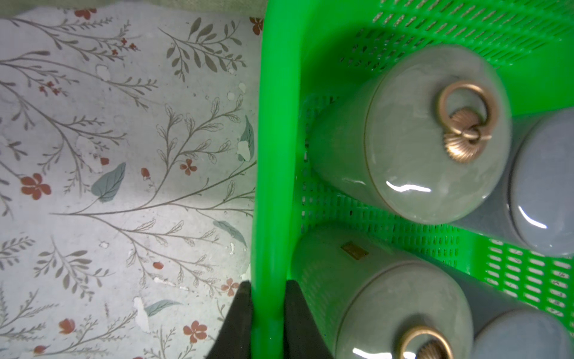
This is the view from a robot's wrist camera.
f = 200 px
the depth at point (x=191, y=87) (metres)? 0.16 metres
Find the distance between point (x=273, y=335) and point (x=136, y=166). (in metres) 0.15 metres
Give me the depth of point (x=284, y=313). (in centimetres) 7 centimetres
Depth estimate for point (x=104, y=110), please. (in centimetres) 15 centimetres
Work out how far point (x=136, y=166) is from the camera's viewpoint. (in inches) 6 inches
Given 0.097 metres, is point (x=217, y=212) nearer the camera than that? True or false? false
